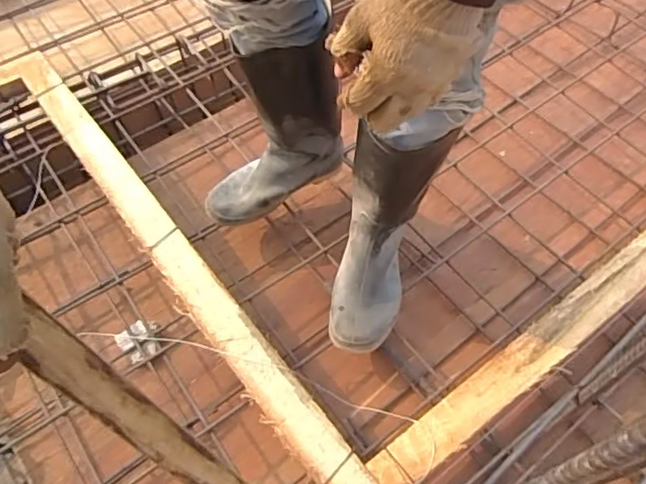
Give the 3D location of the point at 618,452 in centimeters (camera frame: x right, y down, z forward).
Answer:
(12.5, 8.9, 23.5)

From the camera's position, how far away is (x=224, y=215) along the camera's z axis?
937mm

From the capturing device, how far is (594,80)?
4.133ft

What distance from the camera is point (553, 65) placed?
129.1 cm

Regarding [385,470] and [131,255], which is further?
[131,255]

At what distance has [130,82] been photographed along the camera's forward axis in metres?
1.170

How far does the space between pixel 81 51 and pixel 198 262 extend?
0.777 meters

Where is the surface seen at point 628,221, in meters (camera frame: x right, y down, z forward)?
(0.573, -0.040, 1.026)

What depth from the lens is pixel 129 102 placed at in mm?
1139

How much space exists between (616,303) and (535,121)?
1.638ft

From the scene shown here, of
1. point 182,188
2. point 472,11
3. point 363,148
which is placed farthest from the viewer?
point 182,188

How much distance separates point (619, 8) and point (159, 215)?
4.076 ft

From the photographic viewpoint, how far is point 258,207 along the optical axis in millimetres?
948

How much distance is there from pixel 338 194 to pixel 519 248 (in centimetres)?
35.6

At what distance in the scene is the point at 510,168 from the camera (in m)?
1.118

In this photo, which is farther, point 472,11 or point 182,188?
point 182,188

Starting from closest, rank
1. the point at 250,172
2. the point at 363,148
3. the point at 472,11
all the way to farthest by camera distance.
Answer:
the point at 472,11 < the point at 363,148 < the point at 250,172

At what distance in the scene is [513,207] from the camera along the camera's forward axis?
1003 millimetres

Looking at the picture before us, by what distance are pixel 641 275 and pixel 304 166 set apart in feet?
1.863

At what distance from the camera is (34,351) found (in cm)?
39.6

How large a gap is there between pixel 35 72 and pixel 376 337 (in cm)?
84.2

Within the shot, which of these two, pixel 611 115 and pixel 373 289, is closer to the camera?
pixel 373 289

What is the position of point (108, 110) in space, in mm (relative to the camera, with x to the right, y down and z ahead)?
(-430, -265, 1111)
